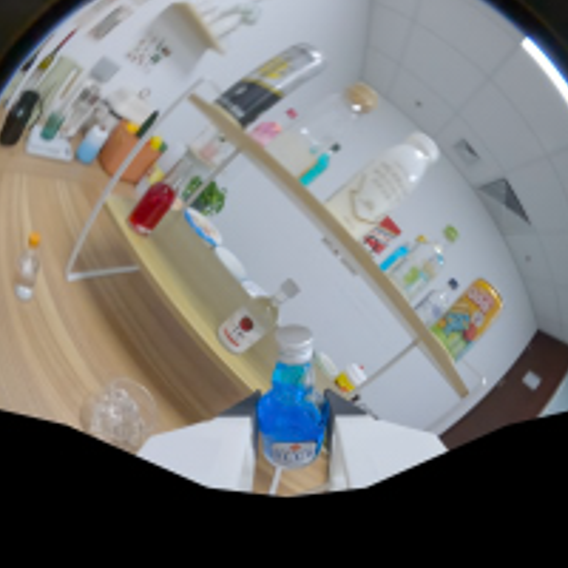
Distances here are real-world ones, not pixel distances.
the spot at pixel <364, 396>–the spot at pixel <222, 276> distance ... 89.1 in
farther from lens, the spot at pixel <197, 268> or the spot at pixel <364, 396> ... the spot at pixel <364, 396>
the spot at pixel <333, 117> depth from viewpoint ... 8.2 in
Euclidean the spot at pixel <364, 109>–the spot at pixel <333, 117> ... 1.8 in
